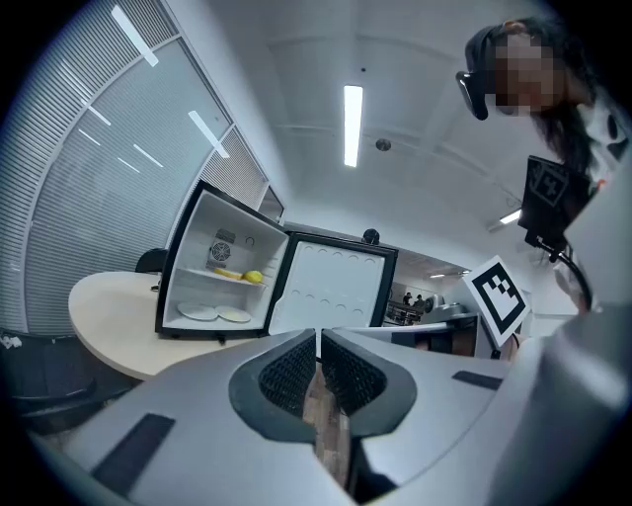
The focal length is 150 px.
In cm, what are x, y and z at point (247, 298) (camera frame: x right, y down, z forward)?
(-33.3, 22.0, 66.0)

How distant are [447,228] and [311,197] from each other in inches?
110.88

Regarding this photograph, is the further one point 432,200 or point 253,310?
point 432,200

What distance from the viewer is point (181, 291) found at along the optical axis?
0.457 m

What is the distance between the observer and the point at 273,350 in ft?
0.237

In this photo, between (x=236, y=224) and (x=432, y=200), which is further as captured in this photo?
(x=432, y=200)

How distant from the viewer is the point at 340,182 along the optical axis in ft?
9.457

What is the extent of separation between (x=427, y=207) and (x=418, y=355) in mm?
3254

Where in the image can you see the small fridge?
(219, 279)

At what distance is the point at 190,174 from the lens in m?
1.028

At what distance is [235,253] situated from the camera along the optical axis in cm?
64.8

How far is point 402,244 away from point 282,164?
2612 mm

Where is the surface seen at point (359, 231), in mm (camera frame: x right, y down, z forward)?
(797, -398, 2687)

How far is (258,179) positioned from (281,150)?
2.473 feet

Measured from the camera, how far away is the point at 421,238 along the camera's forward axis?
2.465 meters

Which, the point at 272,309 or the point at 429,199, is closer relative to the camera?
the point at 272,309

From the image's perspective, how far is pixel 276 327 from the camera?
0.510 meters

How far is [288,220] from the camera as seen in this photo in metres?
3.053
